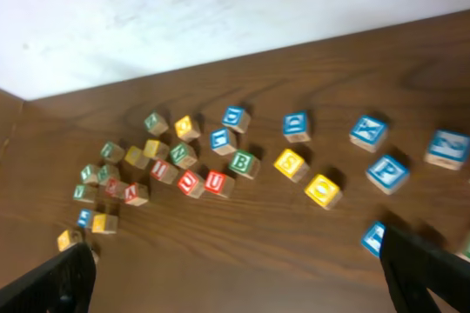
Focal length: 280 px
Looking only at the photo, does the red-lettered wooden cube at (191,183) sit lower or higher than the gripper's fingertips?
Higher
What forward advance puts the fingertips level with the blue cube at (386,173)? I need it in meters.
0.204 meters
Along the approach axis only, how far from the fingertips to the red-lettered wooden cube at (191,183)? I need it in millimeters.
308 millimeters
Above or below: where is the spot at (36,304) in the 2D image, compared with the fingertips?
Below
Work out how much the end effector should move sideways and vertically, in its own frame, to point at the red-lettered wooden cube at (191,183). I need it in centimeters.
5.9 centimeters to the left; 15.0 centimeters down
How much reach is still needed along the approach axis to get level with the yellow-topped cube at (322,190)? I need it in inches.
8.6 inches
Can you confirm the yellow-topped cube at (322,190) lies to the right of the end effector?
Yes
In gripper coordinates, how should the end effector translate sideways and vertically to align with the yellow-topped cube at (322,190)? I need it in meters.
0.112 meters to the right; 0.109 meters down
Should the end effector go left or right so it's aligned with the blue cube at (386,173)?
Right
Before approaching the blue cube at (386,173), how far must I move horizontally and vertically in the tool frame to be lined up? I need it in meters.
0.174 meters to the right; 0.077 meters down
